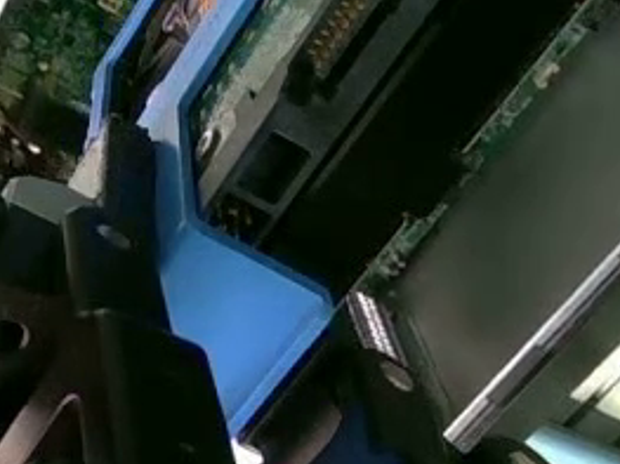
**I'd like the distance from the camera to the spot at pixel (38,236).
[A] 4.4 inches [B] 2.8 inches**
A

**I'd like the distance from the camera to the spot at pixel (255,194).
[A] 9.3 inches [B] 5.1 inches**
B

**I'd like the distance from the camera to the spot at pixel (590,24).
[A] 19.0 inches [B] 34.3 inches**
A

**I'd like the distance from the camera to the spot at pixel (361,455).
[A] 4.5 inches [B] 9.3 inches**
A

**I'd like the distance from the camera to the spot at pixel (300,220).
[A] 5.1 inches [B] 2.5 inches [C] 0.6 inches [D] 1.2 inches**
A

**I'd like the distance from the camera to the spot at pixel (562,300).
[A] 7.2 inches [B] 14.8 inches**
B

